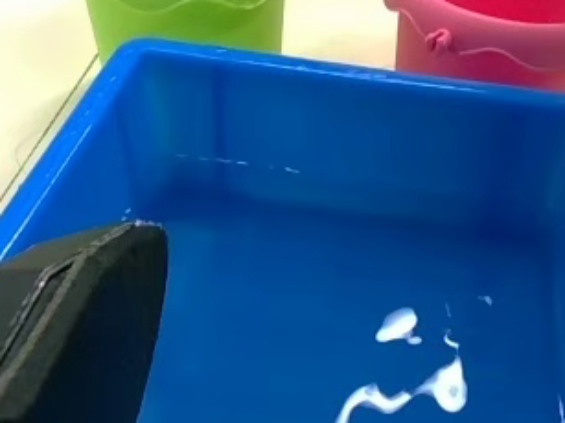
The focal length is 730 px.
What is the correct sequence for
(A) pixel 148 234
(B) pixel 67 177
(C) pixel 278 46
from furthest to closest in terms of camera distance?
1. (C) pixel 278 46
2. (B) pixel 67 177
3. (A) pixel 148 234

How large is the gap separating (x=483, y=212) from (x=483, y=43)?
0.067m

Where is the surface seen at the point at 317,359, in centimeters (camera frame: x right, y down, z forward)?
(1.2, 5.1, 24.9)

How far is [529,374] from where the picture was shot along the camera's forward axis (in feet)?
0.785

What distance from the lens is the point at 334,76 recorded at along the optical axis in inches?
10.70

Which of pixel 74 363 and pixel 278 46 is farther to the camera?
pixel 278 46

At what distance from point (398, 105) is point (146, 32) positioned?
114mm

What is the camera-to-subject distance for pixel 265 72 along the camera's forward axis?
27.5cm

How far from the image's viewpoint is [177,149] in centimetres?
30.2

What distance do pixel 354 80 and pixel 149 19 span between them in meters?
0.094

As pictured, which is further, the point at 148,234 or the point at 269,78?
the point at 269,78

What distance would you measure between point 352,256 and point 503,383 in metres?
0.078

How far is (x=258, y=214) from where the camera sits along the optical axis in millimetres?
306

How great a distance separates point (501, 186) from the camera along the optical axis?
27.8 centimetres

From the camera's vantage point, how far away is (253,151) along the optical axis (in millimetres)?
297

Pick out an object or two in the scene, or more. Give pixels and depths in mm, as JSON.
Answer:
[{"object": "tub", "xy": [352, 320], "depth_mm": 261}]

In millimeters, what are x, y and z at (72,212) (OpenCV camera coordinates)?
(-67, 0, 247)

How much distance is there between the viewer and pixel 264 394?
0.783 ft
